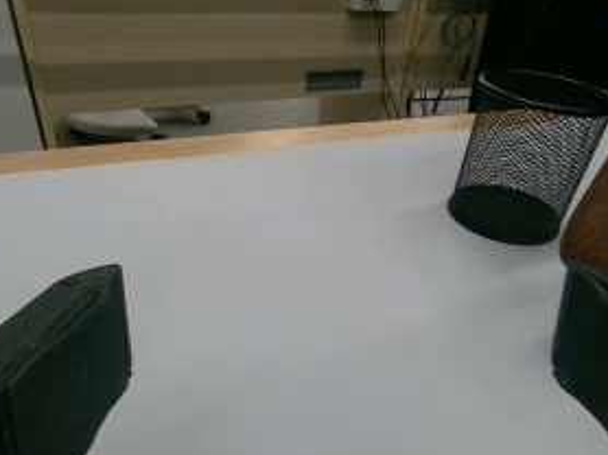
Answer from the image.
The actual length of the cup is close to 12.4 centimeters.
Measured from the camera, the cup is 28.3 centimeters away.
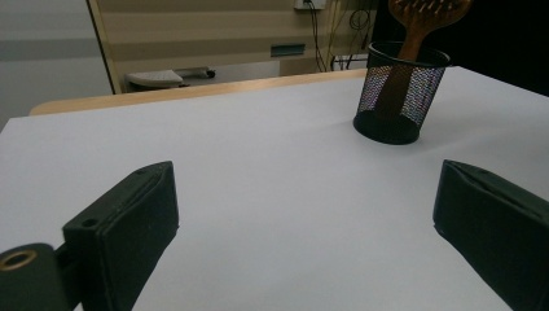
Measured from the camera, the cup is 29.3 centimeters away.
